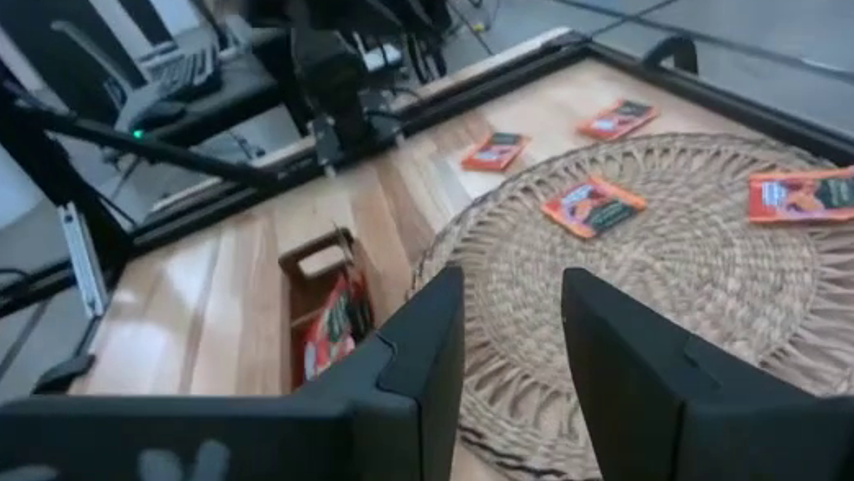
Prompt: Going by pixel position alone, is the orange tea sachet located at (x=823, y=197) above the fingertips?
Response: yes

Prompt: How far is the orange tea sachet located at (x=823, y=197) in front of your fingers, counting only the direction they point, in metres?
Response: 0.278 m

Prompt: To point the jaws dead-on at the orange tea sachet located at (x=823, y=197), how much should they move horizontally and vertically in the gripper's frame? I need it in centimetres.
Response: right by 26.0 cm, down by 8.6 cm

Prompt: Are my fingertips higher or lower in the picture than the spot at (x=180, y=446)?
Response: higher

